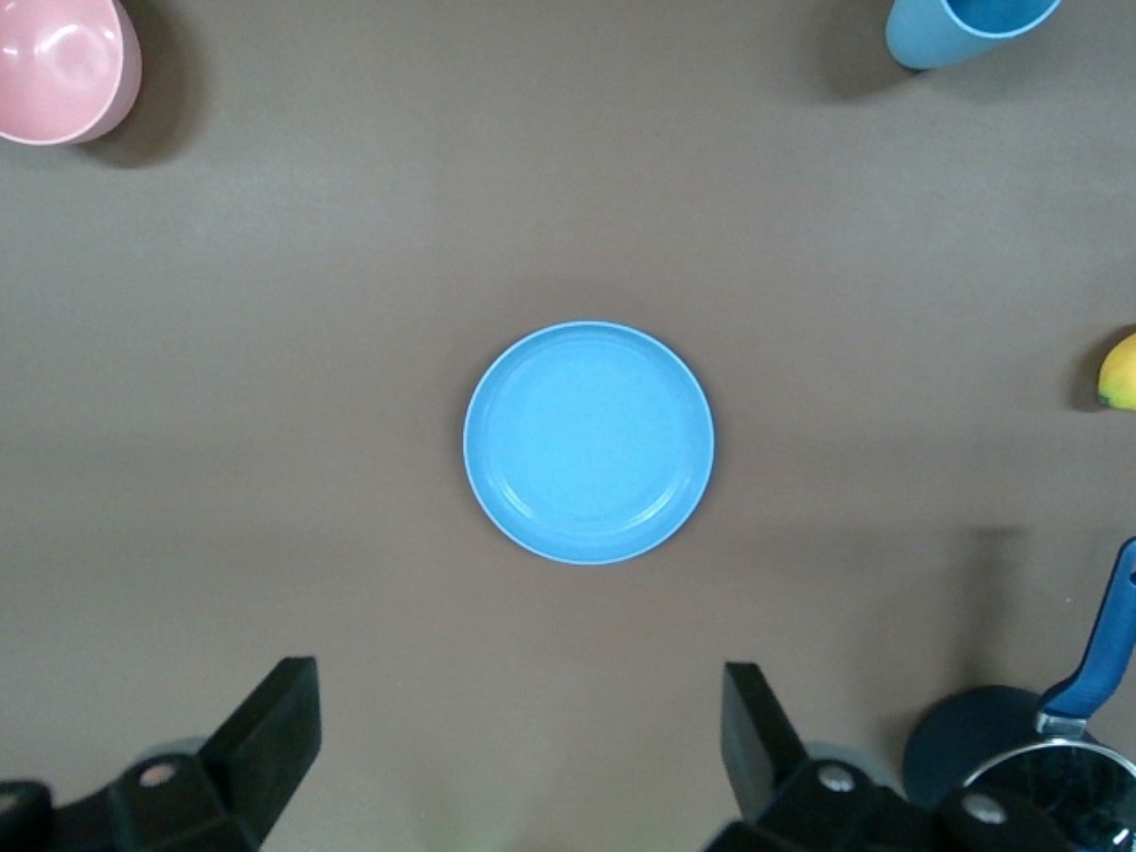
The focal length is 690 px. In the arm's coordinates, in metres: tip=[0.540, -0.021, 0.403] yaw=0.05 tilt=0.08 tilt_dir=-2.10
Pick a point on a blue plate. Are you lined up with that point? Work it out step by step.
Blue plate: pixel (590, 426)
Spot straight below the gripper: (574, 413)
Gap right in the image: about 0.012 m
Gap up in the image: about -0.011 m
Image right, in the arm's axes = (cos(yaw), sin(yaw)) = (cos(0.05), sin(0.05)) = (0.999, 0.050)
Image up, in the arm's axes = (-sin(yaw), cos(yaw)) = (-0.050, 0.999)
Move = gap right * image right + gap up * image up = 0.012 * (0.999, 0.050) + (-0.011) * (-0.050, 0.999) = (0.013, -0.010) m
New position = tip + move = (0.540, -0.021) + (0.013, -0.010) = (0.553, -0.031) m
Distance to move = sqrt(0.013^2 + (-0.010)^2) = 0.016 m
Lined up (within 0.02 m)? 0.016 < 0.02, so yes
